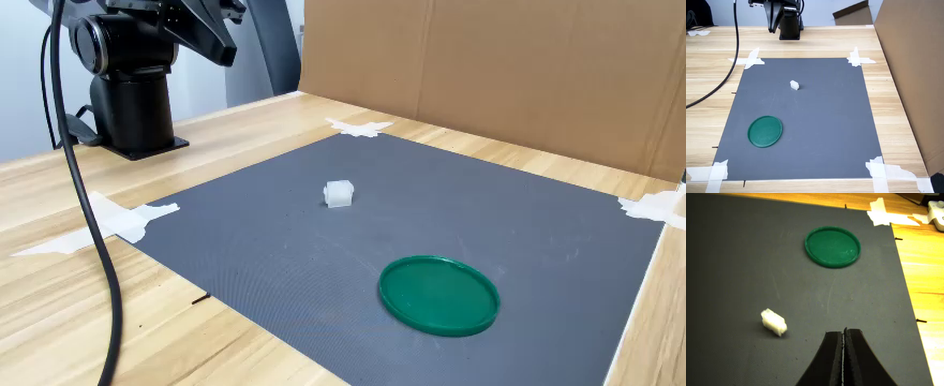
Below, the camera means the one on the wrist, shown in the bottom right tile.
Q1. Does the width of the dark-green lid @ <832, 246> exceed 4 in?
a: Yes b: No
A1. b

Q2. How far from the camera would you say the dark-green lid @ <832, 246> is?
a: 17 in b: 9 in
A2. a

